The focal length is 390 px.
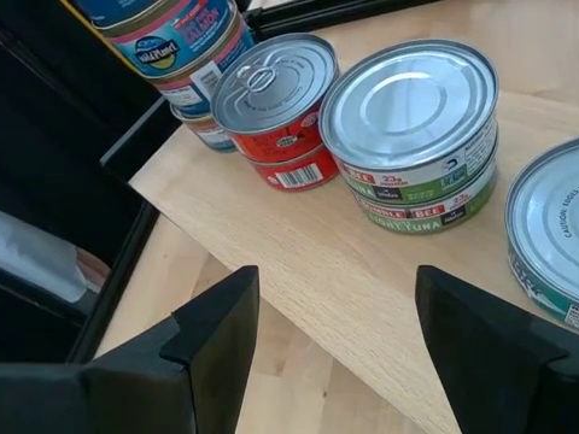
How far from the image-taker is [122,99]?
1.841 m

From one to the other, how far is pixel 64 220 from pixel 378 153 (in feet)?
4.535

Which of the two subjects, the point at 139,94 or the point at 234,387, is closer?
the point at 234,387

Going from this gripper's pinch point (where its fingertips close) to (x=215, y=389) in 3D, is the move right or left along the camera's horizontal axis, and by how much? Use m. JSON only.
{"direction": "left", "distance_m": 0.026}

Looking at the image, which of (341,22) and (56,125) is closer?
(341,22)

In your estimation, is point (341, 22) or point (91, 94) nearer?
point (341, 22)

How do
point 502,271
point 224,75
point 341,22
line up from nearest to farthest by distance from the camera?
point 502,271 → point 224,75 → point 341,22

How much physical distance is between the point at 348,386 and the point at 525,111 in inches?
10.13

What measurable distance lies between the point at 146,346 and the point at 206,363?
0.010 meters

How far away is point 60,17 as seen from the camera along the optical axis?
1571 mm

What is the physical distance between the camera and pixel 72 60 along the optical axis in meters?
1.680

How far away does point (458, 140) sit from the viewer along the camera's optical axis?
169 mm

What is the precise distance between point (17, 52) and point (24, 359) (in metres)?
1.142

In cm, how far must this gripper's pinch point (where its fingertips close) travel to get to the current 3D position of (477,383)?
4.4

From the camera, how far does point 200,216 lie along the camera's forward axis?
313 millimetres

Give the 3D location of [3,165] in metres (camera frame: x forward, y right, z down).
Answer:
(1.179, -0.856, -0.153)

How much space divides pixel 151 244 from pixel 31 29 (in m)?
1.496

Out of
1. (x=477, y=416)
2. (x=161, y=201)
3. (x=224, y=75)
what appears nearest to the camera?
(x=477, y=416)

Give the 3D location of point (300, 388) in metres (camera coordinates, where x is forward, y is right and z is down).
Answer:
(0.359, 0.011, 0.159)

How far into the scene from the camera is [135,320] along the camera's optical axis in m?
0.495

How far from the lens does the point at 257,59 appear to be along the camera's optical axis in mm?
269

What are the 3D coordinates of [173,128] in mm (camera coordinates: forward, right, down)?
(393, -116, -89)

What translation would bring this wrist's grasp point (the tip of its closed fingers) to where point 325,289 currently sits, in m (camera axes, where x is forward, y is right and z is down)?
(0.122, 0.008, 0.023)

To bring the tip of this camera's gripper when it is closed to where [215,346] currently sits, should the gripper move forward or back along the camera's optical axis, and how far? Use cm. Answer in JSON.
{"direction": "back", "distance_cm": 3.8}

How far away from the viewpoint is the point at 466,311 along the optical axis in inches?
3.02

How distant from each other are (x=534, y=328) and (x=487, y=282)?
13.9 centimetres

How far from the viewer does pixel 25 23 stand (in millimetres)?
1527
